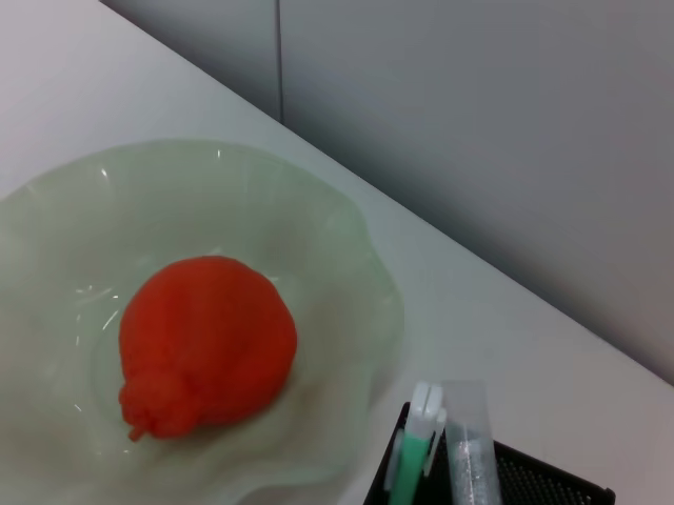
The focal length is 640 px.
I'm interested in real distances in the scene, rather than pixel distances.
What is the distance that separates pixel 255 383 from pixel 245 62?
0.973ft

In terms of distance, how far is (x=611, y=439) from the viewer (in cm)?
32.6

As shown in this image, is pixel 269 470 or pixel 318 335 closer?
pixel 269 470

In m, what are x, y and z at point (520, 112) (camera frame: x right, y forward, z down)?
(0.096, 0.350, -0.078)

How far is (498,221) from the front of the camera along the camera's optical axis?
0.410 meters

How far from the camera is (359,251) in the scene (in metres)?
0.331

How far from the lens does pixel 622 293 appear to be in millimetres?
371

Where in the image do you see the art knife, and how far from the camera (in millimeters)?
(412, 456), 202 millimeters

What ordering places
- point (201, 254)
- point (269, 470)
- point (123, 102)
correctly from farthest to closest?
point (123, 102) > point (201, 254) > point (269, 470)

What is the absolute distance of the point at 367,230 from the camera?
335 mm

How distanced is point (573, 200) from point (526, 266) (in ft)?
0.213

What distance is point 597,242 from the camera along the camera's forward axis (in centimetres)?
36.6

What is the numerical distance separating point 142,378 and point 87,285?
0.100m

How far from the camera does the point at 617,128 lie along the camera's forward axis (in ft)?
1.040

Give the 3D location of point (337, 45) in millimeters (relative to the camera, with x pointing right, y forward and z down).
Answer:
(-4, 417, -136)

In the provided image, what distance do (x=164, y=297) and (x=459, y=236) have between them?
0.223 m

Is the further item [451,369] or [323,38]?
[323,38]

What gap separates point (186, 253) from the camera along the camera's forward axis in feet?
1.227
